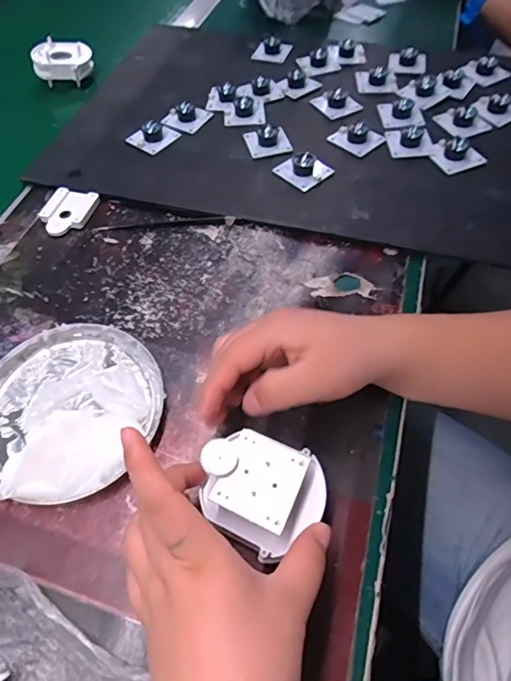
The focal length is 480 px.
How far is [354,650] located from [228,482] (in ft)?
0.351

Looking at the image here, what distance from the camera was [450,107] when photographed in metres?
0.515

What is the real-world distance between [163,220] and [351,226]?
0.560ft

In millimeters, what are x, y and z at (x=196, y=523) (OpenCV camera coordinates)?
(-28, 85, 228)

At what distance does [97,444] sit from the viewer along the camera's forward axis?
303 millimetres

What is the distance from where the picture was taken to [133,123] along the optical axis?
0.510 meters

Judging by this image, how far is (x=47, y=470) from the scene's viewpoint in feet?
0.950

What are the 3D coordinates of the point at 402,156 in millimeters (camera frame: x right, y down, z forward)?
(146, -184, 476)

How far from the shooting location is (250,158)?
47.7cm

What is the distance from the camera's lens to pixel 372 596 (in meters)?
0.279

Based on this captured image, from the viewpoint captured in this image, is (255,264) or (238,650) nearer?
(238,650)

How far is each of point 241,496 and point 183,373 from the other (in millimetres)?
116

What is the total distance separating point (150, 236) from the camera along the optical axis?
42.8cm

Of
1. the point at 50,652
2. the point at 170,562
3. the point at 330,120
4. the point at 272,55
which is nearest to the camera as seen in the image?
the point at 170,562

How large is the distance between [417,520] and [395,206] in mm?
312

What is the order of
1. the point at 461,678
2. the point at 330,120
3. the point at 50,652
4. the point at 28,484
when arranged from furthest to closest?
the point at 330,120 > the point at 461,678 > the point at 28,484 > the point at 50,652

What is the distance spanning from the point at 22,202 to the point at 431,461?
0.500 m

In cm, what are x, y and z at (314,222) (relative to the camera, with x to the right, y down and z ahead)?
(5.2, -10.6, 42.6)

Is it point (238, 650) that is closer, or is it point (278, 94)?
point (238, 650)

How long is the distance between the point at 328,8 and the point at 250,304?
54.9cm

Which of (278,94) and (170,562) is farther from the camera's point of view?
(278,94)

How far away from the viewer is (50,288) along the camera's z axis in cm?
39.3

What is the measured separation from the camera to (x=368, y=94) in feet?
1.787
